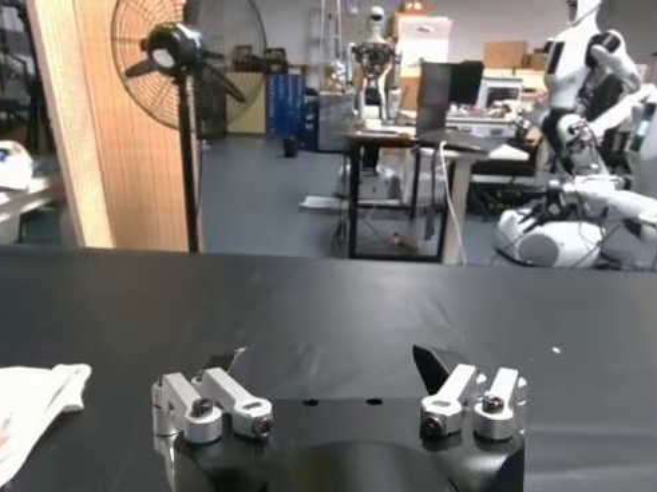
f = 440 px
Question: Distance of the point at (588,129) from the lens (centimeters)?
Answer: Depth: 220.1 centimeters.

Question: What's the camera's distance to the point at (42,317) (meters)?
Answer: It's about 0.437 meters away.

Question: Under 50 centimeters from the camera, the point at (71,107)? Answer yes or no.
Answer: No

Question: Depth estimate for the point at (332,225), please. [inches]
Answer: It's 129.5 inches away.

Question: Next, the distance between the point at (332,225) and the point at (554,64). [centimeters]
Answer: Roughly 168.8 centimeters in a straight line.

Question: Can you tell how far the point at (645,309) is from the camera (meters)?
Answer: Maybe 0.498 meters.

